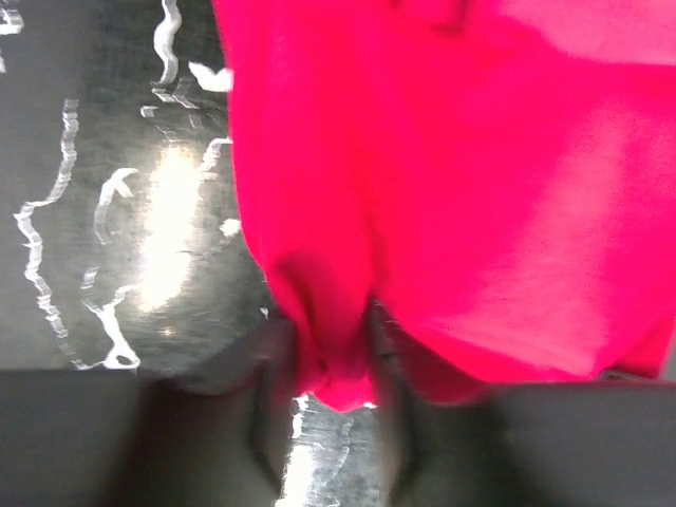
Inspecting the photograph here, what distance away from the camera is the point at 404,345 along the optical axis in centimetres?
9.9

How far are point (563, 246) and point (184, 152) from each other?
5.25 inches

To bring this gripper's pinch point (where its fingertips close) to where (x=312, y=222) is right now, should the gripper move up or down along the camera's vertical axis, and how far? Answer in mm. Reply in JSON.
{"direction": "up", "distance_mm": 30}

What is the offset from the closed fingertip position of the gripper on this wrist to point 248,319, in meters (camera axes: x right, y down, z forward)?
(-0.032, 0.004, 0.004)

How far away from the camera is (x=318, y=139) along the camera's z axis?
119 millimetres

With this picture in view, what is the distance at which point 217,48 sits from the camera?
0.13m

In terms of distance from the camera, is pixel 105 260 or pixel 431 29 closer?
pixel 431 29

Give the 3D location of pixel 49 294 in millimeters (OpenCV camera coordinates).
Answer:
(-102, 13, 143)

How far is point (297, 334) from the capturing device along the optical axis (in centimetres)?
11.5

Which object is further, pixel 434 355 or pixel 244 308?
pixel 244 308

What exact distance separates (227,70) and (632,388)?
0.433ft

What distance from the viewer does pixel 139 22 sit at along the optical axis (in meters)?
0.12

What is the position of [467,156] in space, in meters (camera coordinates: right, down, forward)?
(0.040, -0.032, 0.129)

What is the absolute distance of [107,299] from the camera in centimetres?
14.5

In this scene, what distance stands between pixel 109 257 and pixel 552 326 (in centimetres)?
16.3

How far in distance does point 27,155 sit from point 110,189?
2.6cm

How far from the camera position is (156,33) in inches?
4.87

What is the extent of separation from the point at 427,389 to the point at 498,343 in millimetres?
94

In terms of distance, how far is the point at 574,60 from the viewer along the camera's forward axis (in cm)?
12.2

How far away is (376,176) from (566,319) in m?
0.09

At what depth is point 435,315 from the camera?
146 mm

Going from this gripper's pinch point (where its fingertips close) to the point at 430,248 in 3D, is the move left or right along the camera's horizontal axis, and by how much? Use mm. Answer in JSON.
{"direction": "right", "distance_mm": 32}

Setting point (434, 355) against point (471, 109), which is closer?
point (434, 355)

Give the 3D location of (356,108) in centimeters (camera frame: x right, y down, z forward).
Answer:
(0.5, -4.3, 11.9)

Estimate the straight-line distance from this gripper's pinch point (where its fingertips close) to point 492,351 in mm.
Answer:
63

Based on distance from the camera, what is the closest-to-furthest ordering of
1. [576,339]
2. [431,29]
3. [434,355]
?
[434,355] → [431,29] → [576,339]

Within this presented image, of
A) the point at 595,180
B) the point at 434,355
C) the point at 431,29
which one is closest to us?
the point at 434,355
